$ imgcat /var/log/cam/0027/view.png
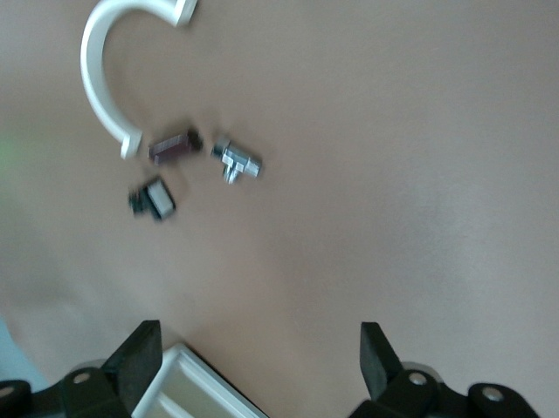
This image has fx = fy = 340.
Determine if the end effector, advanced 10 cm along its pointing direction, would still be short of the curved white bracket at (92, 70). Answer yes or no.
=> yes
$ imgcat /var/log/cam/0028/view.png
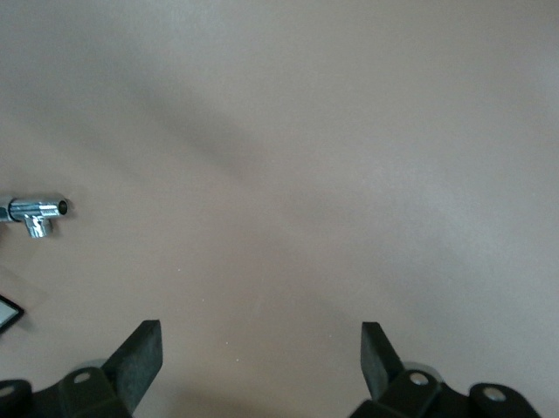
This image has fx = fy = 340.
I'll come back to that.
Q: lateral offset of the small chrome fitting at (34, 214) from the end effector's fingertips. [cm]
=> Approximately 22.6 cm to the left.
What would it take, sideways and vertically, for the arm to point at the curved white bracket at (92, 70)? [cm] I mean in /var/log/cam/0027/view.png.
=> 20.4 cm to the left and 20.4 cm up.
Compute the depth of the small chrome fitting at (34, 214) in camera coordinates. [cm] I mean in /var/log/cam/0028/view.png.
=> It's 31.9 cm away.
